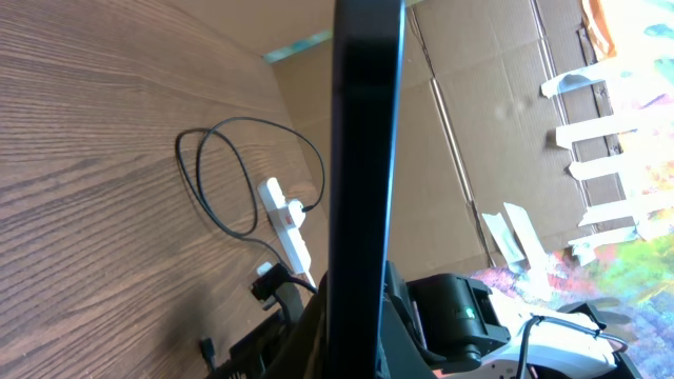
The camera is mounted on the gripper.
Q: Tell me how far into the scene the spot at (x=609, y=102) sits, measured from the camera. (Unit: meters)
A: 0.928
Q: For this image, determine the depth of the spot at (x=560, y=300). (Unit: meters)
A: 1.046
Q: depth of the spot at (x=246, y=257)
(Unit: meters)
A: 0.553
Q: Let me check the distance from the spot at (x=497, y=63) to the spot at (x=200, y=139). (Unit: meters)
A: 0.830
Q: Give me the range from the camera to the spot at (x=200, y=139). (Unit: meters)
A: 0.533
